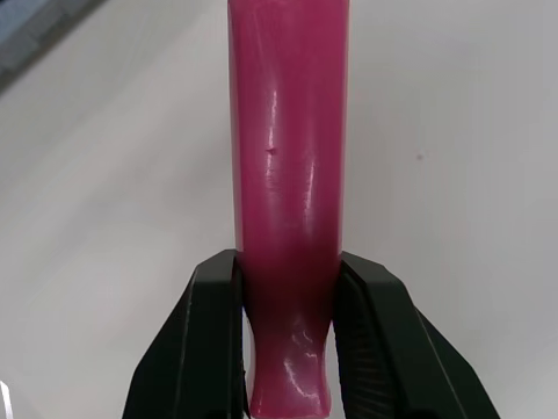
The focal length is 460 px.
How far from the camera would you say the surface at (317,190) is? Answer in inches. No need to be exact.
Answer: 3 inches
what is distance of the surface at (357,320) to the camera
Answer in inches. No need to be exact.
Answer: 3 inches
Using depth, how far is the surface at (308,121) from the surface at (161,204)? Answer in inches. No need to be exact.
Answer: 3 inches
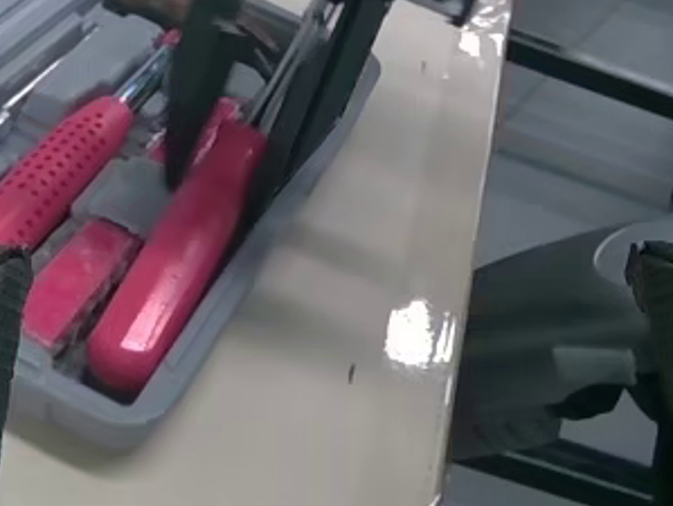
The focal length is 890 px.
How far from the camera would you say the surface at (334,468) is? Answer in inches. No need to be exact.
Answer: 10 inches
what is distance of the surface at (73,248) to the camera
Answer in inches. No need to be exact.
Answer: 10 inches
Using depth, how far is the surface at (73,248) from the surface at (131,43)? Answer in inches. No need to be exact.
Answer: 4 inches
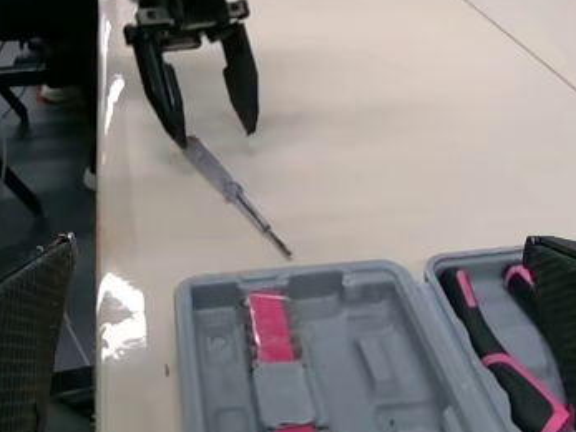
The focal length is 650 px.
How far from the camera would you say the surface at (553,256) is? Answer in inches. No need to be exact.
Answer: 4 inches
what is distance of the surface at (219,52) to the camera
Answer in inches. No need to be exact.
Answer: 23 inches
Using depth, how far is the surface at (269,158) from the surface at (568,294)? Answer in inches. No need to be exact.
Answer: 14 inches
